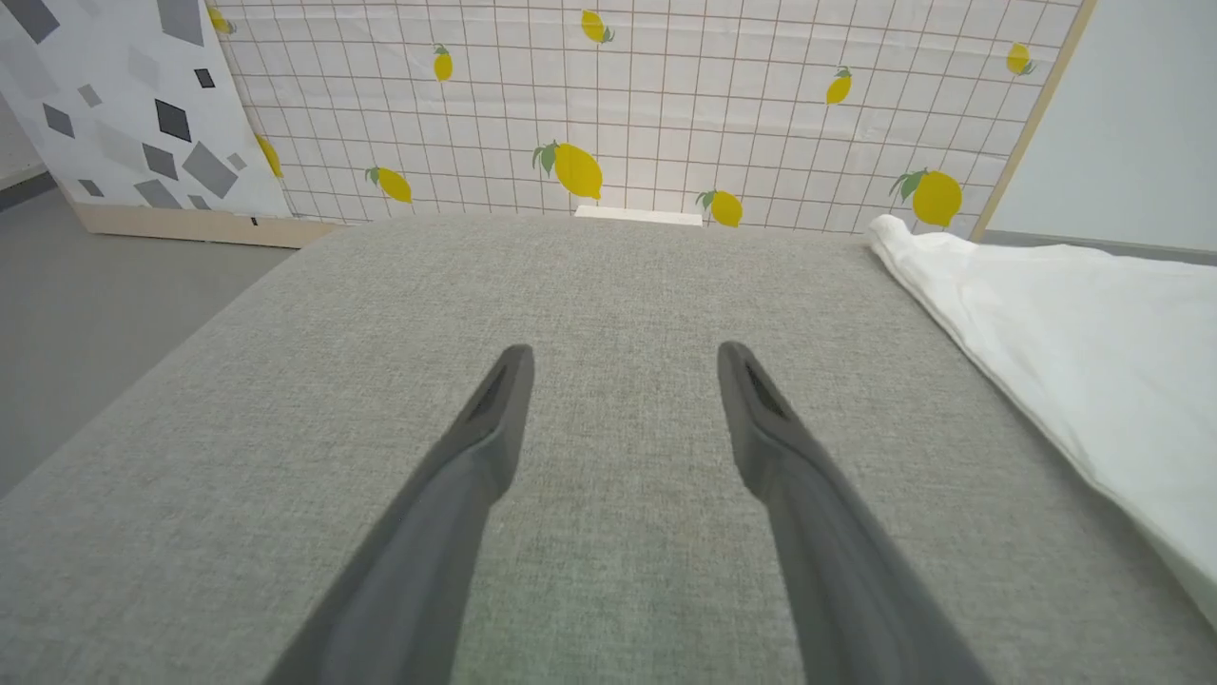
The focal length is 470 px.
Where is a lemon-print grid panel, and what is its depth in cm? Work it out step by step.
Position in the image: (618, 105)
Edge pixels: (248, 117), (1028, 117)
Size in pixels = 1028 − 248 = 780 px
Physical size ≈ 126.3 cm
Distance = focal length × physical size ÷ size in pixels = 470 × 126.3 ÷ 780 = 76.1 cm
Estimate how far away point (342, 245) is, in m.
0.311
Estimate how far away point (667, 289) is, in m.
0.251
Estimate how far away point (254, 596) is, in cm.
13.1
